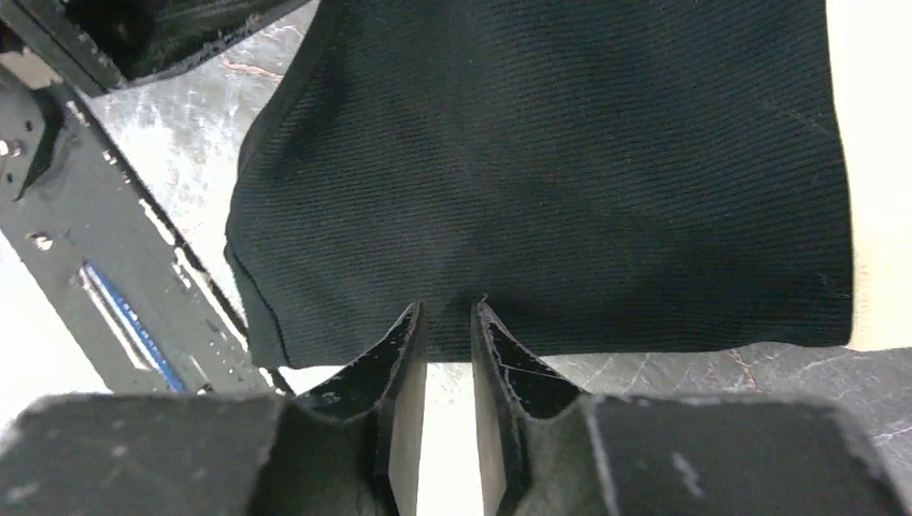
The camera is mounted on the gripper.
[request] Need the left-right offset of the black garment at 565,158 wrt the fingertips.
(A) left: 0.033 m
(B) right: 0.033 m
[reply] (B) right: 0.033 m
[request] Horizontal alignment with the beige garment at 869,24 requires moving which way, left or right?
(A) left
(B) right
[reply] (B) right
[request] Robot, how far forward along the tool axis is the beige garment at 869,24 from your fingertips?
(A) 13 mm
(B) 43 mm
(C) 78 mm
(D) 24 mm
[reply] (D) 24 mm
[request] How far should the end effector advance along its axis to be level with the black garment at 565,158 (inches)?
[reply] 0.9 in.
